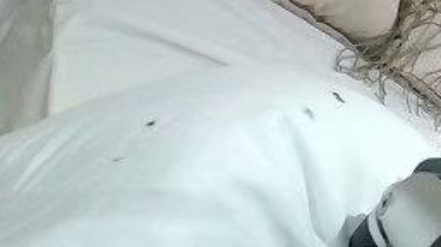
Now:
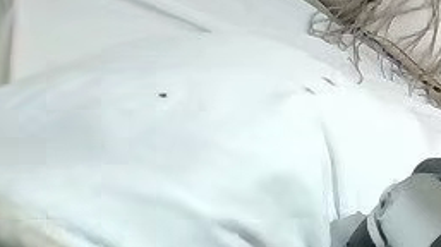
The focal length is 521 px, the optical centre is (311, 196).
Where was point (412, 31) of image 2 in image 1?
[439, 66]
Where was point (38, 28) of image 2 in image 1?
[75, 70]
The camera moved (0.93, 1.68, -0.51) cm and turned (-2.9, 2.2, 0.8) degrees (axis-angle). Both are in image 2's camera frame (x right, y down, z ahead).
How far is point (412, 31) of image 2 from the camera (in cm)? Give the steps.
Match in image 1: (439, 66)
Lens distortion: small
Without the rotation = (439, 66) rotated by (2.9, -2.2, -0.8) degrees = (418, 37)
Parallax in x = 418 − 412 = 6 px, too small to triangulate
Depth by eye ≈ 114.4 cm
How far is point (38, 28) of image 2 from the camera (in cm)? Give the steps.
Match in image 1: (75, 70)
Lens distortion: small
Without the rotation = (75, 70) rotated by (2.9, -2.2, -0.8) degrees = (45, 43)
Parallax in y = 43 − 28 = 15 px
Pixels from centre = 43 − 196 = -153 px
Depth = (focal length × move down − pixels from centre × move ahead) / parallax = (521 × 1.68 − (-153) × (-0.51)) / 15 = (875.28 − 78.03) / 15 = 797.25 / 15 = 53.1 cm
